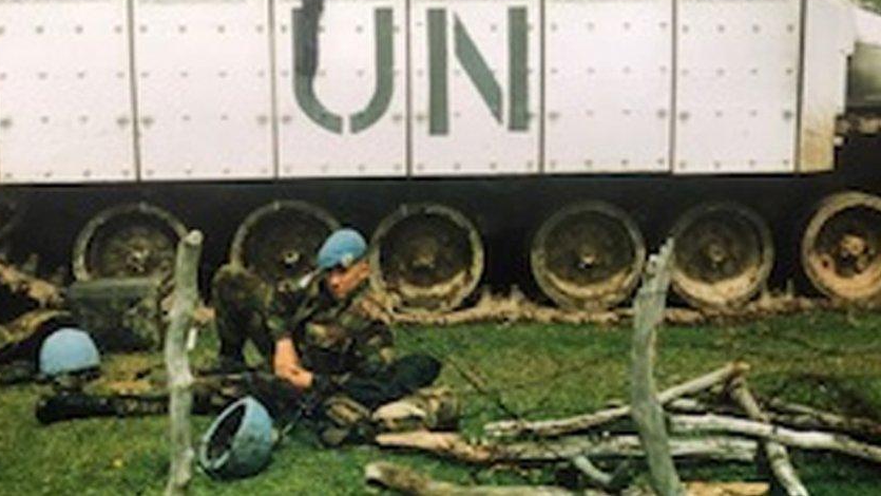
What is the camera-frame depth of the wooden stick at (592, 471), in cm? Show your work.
Opposite edges: (571, 458), (611, 484)
True span across the line of sight ≈ 25.3 cm
Span in pixels = √((611 - 571)² + (484 - 458)²) = 48 px
Focal length ≈ 1160 px
Distance from the camera = focal length × true span / span in pixels = 1160 × 25.3 / 48 = 611.4 cm
